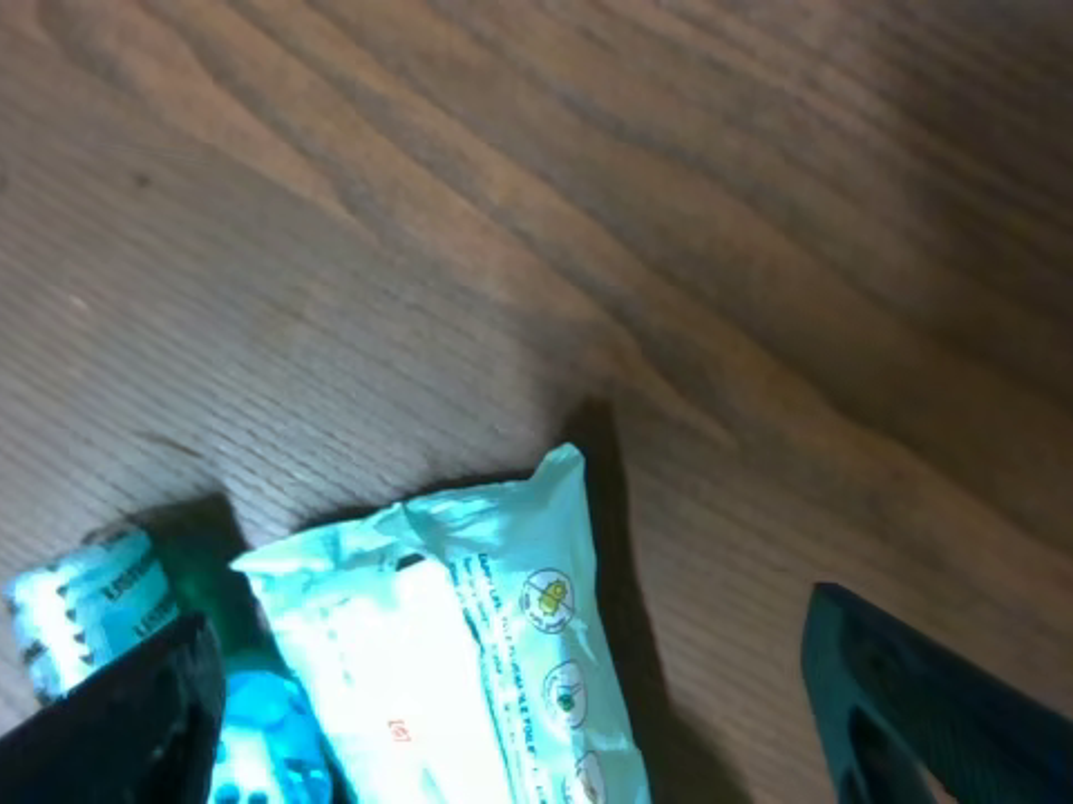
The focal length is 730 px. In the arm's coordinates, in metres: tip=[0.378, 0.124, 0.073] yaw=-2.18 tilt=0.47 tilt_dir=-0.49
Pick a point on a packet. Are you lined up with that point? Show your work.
Packet: at (425, 599)
Spot straight below the gripper: (508, 576)
Error right in the picture ≈ -0.018 m
Error up in the picture ≈ -0.005 m
Picture right, in the arm's axes = (cos(yaw), sin(yaw)) = (cos(-2.18), sin(-2.18)) = (-0.572, -0.820)
Picture up, in the arm's axes = (-sin(yaw), cos(yaw)) = (0.820, -0.572)
Move = error right × picture right + error up × picture up = -0.018 × (-0.572, -0.820) + (-0.005) × (0.820, -0.572) = (0.006, 0.018) m
New position = tip + move = (0.378, 0.124) + (0.006, 0.018) = (0.384, 0.142) m
Distance to move = √(0.006² + 0.018²) = 0.019 m
Lined up (within 0.02 m)? 0.019 < 0.02, so yes
